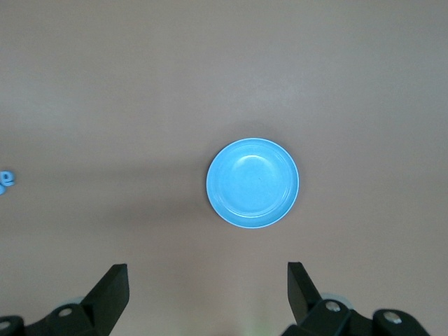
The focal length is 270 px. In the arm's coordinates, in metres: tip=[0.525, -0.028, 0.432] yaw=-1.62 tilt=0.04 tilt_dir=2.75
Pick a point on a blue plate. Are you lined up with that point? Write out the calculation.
Blue plate: at (253, 176)
Going straight down, the gripper lands at: (221, 166)
Gap right in the picture ≈ 0.068 m
Gap up in the picture ≈ -0.026 m
Picture right, in the arm's axes = (cos(yaw), sin(yaw)) = (cos(-1.62), sin(-1.62)) = (-0.049, -0.999)
Picture up, in the arm's axes = (-sin(yaw), cos(yaw)) = (0.999, -0.049)
Move = gap right × picture right + gap up × picture up = 0.068 × (-0.049, -0.999) + (-0.026) × (0.999, -0.049) = (-0.029, -0.067) m
New position = tip + move = (0.525, -0.028) + (-0.029, -0.067) = (0.496, -0.095) m
Length of the move = √((-0.029)² + (-0.067)²) = 0.073 m
Lined up (within 0.02 m)? 0.073 ≥ 0.02, so no
